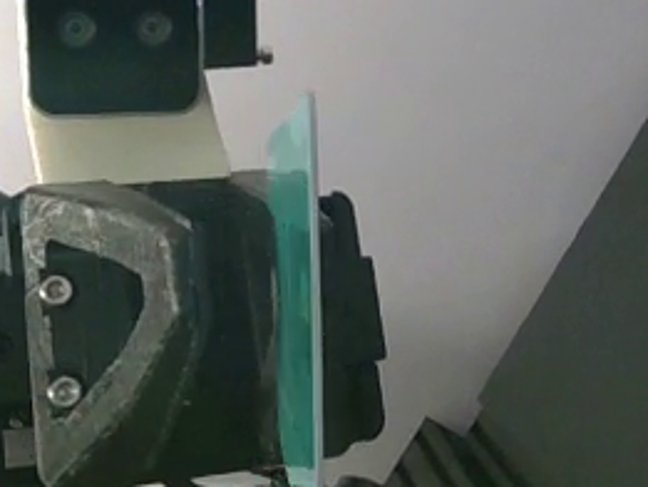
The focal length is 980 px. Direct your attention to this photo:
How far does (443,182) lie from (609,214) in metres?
0.135

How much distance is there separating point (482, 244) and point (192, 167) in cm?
56.0

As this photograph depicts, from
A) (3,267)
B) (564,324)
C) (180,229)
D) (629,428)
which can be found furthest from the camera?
(564,324)

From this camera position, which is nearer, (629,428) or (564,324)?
(629,428)

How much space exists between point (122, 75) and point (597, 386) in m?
0.424

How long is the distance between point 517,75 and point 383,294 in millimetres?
201

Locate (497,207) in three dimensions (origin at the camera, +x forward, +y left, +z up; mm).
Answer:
(775, -137, 29)

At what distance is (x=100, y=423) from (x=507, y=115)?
2.072 ft

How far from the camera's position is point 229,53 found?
242 mm

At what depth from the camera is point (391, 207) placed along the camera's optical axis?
767 mm

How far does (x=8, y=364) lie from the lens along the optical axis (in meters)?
0.223

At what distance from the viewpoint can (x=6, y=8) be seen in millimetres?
692

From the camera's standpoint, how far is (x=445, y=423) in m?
0.792

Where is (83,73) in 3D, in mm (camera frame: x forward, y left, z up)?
(230, 58, 41)

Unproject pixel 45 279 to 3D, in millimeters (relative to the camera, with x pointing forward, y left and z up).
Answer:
(202, 58, -7)

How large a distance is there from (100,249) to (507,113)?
0.625m

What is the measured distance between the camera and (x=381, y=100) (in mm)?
756

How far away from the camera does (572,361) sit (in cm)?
62.4

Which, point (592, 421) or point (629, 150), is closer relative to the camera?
point (592, 421)

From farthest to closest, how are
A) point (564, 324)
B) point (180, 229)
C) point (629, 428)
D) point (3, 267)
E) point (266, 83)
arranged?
point (266, 83)
point (564, 324)
point (629, 428)
point (3, 267)
point (180, 229)

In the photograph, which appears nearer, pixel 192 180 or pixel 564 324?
pixel 192 180

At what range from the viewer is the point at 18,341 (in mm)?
225

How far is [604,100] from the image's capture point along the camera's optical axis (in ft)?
2.538
